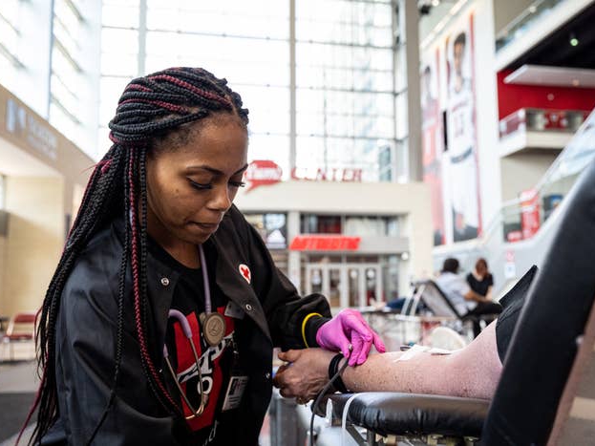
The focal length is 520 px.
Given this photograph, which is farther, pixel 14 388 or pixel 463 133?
pixel 463 133

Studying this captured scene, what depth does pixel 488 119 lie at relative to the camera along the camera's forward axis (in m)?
18.2

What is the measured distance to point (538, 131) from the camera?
15.8 meters

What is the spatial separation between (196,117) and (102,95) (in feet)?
30.6

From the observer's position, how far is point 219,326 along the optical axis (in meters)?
1.24

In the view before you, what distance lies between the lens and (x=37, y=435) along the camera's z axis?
3.64ft

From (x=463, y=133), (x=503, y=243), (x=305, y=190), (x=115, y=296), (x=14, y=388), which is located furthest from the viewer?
(x=463, y=133)

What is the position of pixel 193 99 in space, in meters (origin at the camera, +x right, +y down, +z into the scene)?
(-0.22, -0.26, 1.10)

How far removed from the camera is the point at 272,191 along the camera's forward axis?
16.4 meters

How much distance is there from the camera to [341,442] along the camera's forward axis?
112 centimetres

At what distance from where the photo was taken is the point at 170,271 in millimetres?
1174

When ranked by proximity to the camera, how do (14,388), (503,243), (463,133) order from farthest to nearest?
(463,133)
(503,243)
(14,388)

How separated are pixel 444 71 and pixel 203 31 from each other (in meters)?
10.3

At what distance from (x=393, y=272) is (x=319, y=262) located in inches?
101

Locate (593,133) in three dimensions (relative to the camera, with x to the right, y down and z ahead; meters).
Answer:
(5.09, -1.54, 8.91)

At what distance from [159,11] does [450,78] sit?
11.7 meters

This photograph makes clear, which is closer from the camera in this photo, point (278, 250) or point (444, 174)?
point (278, 250)

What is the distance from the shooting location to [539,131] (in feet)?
51.7

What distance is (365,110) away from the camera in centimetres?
1960

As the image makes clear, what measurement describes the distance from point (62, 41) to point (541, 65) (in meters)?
15.1

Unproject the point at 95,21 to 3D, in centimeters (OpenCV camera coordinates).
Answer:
(-139, -139, 362)

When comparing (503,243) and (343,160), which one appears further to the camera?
(343,160)

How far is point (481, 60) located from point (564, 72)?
3189mm
